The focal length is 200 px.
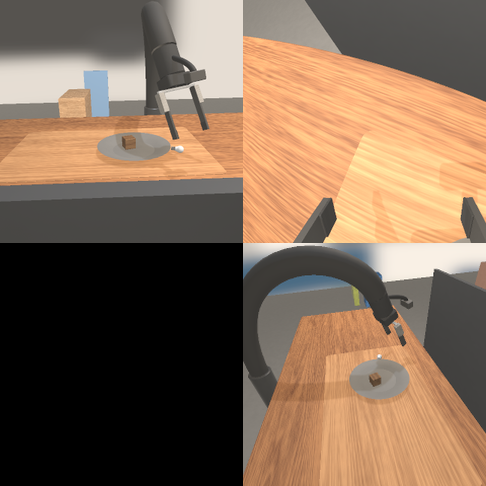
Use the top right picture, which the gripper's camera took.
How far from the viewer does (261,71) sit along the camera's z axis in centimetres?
34.0

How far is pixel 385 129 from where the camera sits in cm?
23.1

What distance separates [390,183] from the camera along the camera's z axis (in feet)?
0.695

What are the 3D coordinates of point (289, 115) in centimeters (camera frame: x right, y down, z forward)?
(-11.4, -0.9, 28.4)

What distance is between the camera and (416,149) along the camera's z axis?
0.213 meters

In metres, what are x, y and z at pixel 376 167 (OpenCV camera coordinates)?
(0.013, 0.053, 0.222)

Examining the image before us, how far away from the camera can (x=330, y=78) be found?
0.278 meters

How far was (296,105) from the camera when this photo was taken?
28.5 cm

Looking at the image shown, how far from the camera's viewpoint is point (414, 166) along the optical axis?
208 millimetres

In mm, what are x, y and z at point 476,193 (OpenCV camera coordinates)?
(120, 80, 178)

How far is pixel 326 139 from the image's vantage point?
0.831ft

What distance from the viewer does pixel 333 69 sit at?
0.922 ft
